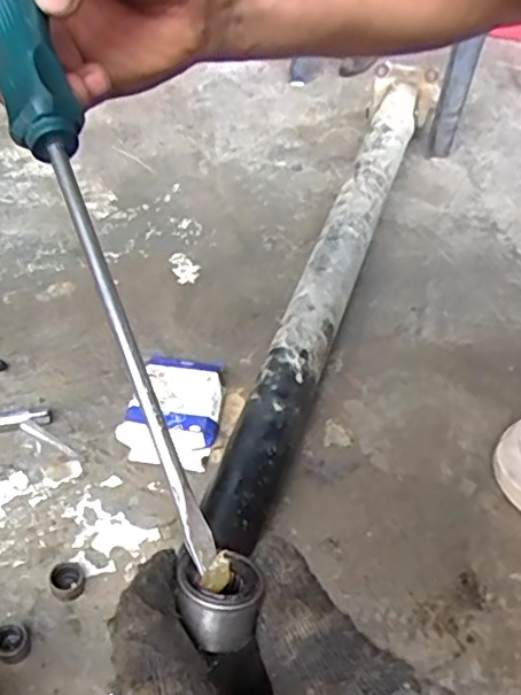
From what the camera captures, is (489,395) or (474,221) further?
(474,221)

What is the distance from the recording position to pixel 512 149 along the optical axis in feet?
2.81

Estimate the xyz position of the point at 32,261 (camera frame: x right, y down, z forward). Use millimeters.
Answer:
(-235, -88, 707)

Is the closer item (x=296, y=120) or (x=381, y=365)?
(x=381, y=365)

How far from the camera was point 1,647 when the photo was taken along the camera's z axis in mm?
434

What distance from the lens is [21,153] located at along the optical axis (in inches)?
30.56

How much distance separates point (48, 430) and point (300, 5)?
38.4cm

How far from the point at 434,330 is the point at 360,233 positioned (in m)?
0.12

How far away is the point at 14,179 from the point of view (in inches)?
30.23

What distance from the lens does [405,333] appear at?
0.68 m

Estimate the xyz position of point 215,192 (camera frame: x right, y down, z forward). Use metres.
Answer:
(-0.052, -0.172, 0.794)

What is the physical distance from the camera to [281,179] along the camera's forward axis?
80.8 centimetres

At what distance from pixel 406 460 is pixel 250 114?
19.03 inches

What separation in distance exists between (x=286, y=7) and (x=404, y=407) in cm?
37.3

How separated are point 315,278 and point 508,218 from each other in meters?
0.28

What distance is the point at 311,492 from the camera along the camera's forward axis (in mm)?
559

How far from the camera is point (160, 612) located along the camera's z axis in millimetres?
170

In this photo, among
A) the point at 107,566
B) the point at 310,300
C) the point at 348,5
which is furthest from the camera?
the point at 310,300

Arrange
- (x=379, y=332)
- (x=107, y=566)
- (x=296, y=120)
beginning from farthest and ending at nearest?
(x=296, y=120), (x=379, y=332), (x=107, y=566)

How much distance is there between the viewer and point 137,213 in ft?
2.48

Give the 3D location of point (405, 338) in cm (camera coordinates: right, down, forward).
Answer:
(13.8, -0.7, 67.8)

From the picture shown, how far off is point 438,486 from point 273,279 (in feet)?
0.88

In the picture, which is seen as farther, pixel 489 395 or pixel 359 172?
pixel 359 172
